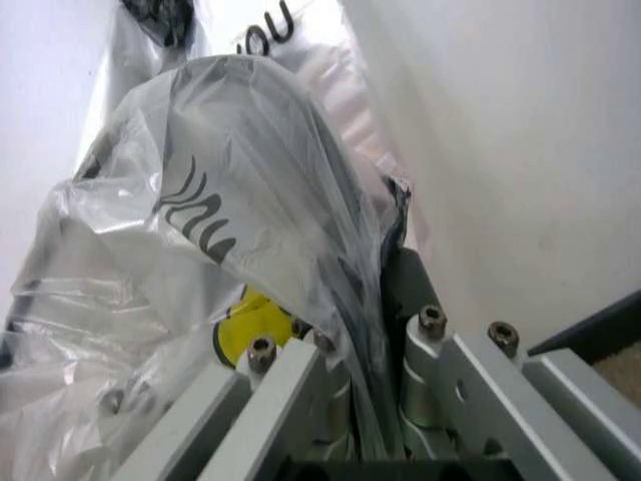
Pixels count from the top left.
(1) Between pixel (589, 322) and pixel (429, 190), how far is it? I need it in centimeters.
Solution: Best guess: 25.9 cm.
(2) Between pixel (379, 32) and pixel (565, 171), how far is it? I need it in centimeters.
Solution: Best guess: 26.8 cm.
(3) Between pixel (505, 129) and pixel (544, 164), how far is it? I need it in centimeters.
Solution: Best guess: 6.1 cm.
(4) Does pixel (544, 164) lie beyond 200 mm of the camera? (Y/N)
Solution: Y
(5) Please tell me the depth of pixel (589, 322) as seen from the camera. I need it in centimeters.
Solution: I'd say 43.6 cm.
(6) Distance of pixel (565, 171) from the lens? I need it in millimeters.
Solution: About 405 mm.
